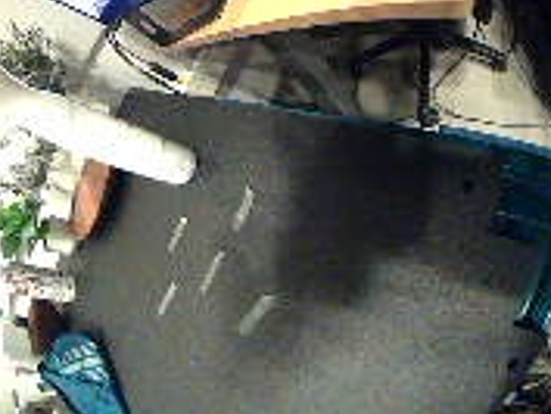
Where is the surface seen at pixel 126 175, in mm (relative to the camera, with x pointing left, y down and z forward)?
(287, -46, 394)

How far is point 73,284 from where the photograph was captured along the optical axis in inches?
17.67

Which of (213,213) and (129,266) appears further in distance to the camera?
(129,266)

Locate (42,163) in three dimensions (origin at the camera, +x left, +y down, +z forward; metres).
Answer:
(0.615, -0.068, 0.423)

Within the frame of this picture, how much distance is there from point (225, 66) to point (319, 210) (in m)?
0.831

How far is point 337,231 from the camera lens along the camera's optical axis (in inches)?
7.06

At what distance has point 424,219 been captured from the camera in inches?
5.87

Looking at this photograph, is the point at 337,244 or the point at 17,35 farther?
the point at 17,35

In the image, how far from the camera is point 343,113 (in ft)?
2.325

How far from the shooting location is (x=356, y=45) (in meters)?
0.965

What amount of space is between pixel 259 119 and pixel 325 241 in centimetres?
13.6

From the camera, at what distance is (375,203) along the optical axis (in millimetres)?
168

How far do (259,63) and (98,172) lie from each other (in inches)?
32.41

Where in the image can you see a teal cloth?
(94, 384)

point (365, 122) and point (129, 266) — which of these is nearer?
point (365, 122)

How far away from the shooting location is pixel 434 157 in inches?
5.82

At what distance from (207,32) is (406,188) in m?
0.438

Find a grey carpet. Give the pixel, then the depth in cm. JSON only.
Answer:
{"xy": [347, 331], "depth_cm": 16.4}

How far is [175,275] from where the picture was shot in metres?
0.263
